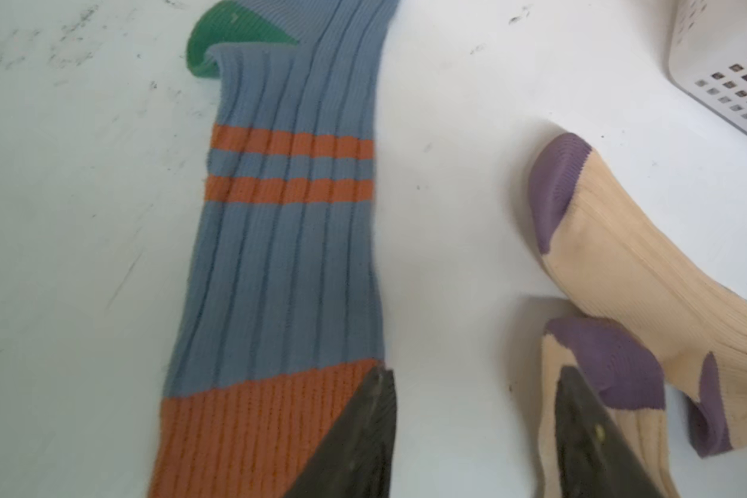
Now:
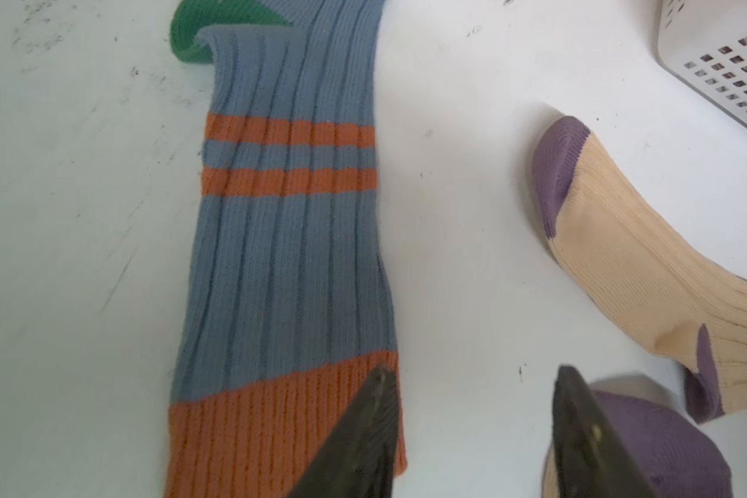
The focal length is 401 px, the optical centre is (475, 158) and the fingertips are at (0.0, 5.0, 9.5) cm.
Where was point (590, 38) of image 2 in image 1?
[597, 55]
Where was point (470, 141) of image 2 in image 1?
[468, 155]
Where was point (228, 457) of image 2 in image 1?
[213, 453]
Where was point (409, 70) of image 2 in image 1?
[411, 86]
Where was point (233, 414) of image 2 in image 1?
[221, 411]
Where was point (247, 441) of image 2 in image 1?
[232, 439]
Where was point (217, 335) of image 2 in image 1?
[210, 334]
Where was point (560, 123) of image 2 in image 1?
[559, 139]
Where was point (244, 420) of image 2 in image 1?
[231, 418]
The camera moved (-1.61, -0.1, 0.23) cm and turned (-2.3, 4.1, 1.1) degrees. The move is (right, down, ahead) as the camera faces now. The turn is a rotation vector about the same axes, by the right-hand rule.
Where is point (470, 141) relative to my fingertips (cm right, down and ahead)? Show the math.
Match in image 1: (468, 155)
Lens distortion: small
Without the rotation = (468, 155) rotated by (2.3, -4.1, -1.1) degrees = (439, 139)
Shift in x = 439 − 470 = -31 px
Pixels from centre = 439 − 475 = -36 px
Depth = (focal length × move right − pixels from centre × move ahead) / shift = (401 × (-1.61) − (-36) × 0.23) / (-31) = (-645.61 − (-8.28)) / (-31) = -637.33 / (-31) = 20.6 cm
Right of the camera = (x − centre x) × depth / focal length = (470 − 475) × 20.6 / 401 = -0.3 cm
Down from the camera = (y − centre y) × depth / focal length = (141 − 158) × 20.6 / 401 = -0.9 cm
From the fingertips = (right, down, depth) − fingertips = (-0.3, -0.9, 20.6) − (0.0, 5.0, 9.5) = (-0.3, -5.9, 11.1) cm
If I closed now, would that point be between the fingertips? no
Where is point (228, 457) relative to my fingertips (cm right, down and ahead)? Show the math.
Match in image 1: (213, 453)
Lens distortion: small
Without the rotation = (213, 453) rotated by (2.3, -4.1, -1.1) degrees = (184, 448)
Shift in x = 184 − 228 = -44 px
Pixels from centre = 184 − 475 = -291 px
Depth = (focal length × move right − pixels from centre × move ahead) / shift = (401 × (-1.61) − (-291) × 0.23) / (-44) = (-645.61 − (-66.93)) / (-44) = -578.68 / (-44) = 13.2 cm
Right of the camera ≈ -8.2 cm
Down from the camera ≈ 9.2 cm
From the fingertips = (right, down, depth) − fingertips = (-8.2, 9.2, 13.2) − (0.0, 5.0, 9.5) = (-8.2, 4.2, 3.7) cm
If I closed now, would that point be between the fingertips? no
